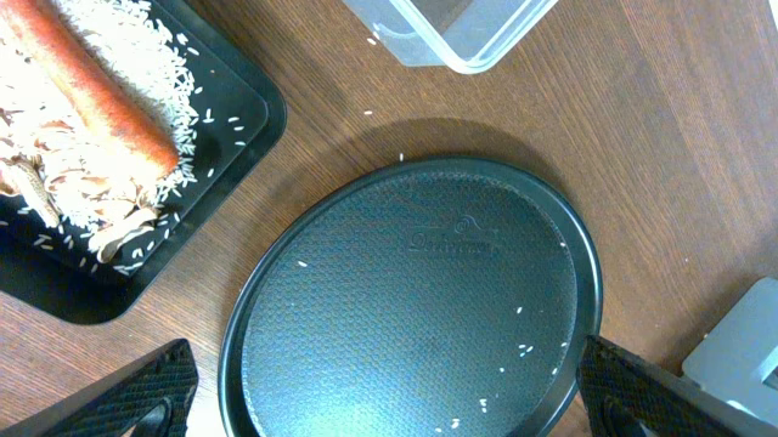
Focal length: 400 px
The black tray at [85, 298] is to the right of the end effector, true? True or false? false
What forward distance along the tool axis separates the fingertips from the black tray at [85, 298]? 138mm
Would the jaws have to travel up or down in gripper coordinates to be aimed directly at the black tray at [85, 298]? down
